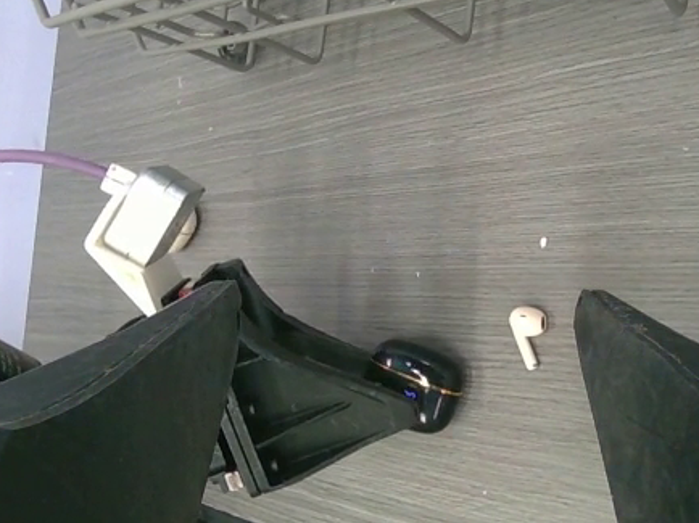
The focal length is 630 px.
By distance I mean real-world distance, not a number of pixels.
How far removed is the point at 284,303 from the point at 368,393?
14.5 cm

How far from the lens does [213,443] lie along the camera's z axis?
5.57 inches

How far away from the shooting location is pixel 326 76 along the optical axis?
1.424 ft

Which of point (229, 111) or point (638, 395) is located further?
point (229, 111)

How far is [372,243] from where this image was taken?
0.39 m

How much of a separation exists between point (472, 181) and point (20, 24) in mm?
647

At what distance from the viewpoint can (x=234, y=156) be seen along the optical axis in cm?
49.2

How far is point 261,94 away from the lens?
1.570ft

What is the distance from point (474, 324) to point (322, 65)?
0.21 m

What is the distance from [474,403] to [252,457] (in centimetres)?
11.9

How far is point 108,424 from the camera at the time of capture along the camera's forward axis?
95mm

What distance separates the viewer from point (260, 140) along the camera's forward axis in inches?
18.66

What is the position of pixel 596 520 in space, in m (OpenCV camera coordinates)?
(0.116, 0.122, 0.289)

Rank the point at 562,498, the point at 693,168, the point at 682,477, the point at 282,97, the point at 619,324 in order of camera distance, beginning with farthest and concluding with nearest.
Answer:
the point at 282,97
the point at 562,498
the point at 693,168
the point at 619,324
the point at 682,477

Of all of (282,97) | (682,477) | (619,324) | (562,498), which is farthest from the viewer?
(282,97)

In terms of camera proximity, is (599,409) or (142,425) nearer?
(142,425)

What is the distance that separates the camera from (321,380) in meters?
0.30

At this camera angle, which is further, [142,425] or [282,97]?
[282,97]

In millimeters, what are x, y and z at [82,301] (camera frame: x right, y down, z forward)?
(-249, 37, 623)

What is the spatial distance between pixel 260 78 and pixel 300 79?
0.145 ft

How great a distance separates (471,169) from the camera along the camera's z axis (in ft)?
1.15

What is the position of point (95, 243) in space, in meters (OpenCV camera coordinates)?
(-0.114, -0.008, 0.299)

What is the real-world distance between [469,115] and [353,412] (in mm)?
176
